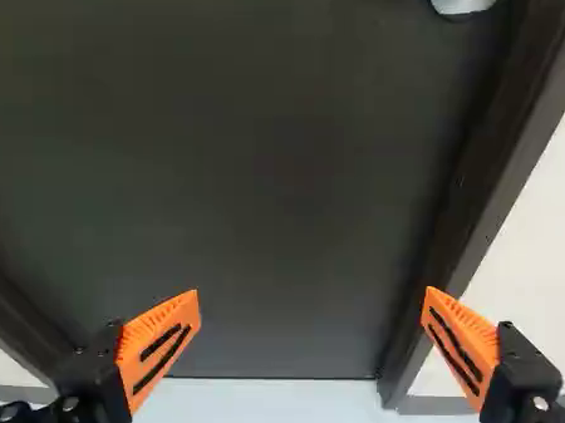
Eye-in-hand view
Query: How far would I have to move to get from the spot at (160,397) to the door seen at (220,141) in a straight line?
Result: 39.9 in.
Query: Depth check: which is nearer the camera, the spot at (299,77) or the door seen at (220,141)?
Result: The spot at (299,77).
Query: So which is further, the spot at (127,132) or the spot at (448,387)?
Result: The spot at (448,387).
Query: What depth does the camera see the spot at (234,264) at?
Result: 26.2 in.
